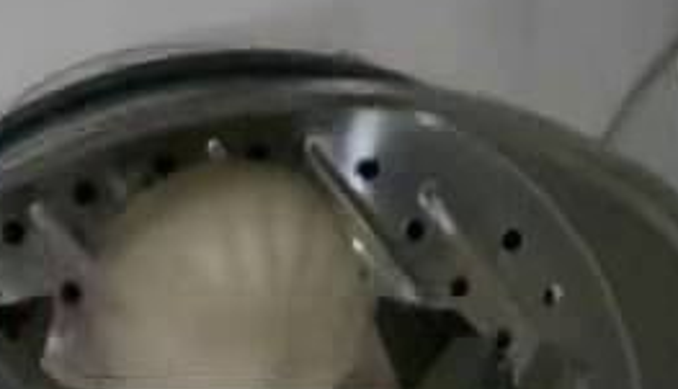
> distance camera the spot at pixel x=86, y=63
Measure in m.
0.363 meters
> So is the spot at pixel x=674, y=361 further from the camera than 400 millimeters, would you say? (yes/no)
No
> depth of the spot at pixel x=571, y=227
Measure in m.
0.284 meters
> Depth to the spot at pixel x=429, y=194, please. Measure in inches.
10.6 inches
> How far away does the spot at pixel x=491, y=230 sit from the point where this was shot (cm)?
27.8 centimeters
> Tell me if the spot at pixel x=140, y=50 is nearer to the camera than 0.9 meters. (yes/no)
Yes
